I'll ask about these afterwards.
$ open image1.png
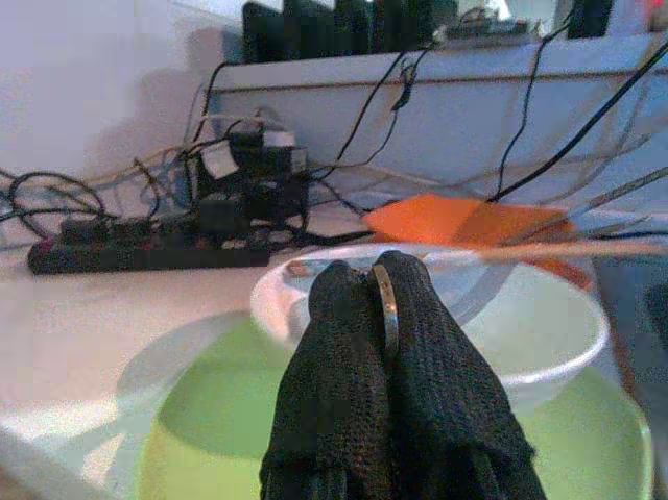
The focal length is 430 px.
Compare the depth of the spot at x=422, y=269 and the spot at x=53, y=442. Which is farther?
the spot at x=53, y=442
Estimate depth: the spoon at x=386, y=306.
0.074m
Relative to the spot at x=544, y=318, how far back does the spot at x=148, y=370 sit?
0.062m
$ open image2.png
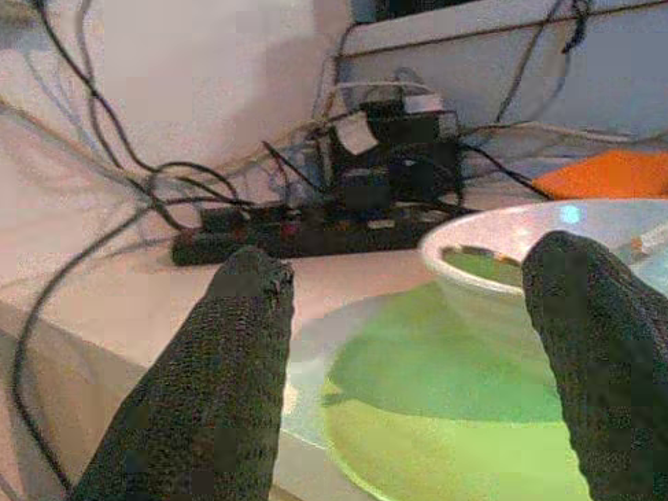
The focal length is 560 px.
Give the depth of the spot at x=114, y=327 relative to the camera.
0.430m
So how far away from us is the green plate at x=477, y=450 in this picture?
0.213m
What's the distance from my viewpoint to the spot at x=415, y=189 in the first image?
0.608m
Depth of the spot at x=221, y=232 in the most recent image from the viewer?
0.556m
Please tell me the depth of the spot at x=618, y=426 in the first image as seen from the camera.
0.195m
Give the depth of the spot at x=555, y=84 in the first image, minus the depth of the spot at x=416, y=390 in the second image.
0.242m
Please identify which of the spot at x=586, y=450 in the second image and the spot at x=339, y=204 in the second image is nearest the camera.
the spot at x=586, y=450 in the second image
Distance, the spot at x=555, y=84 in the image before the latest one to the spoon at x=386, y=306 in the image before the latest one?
0.534m
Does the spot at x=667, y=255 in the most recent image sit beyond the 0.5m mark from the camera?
no
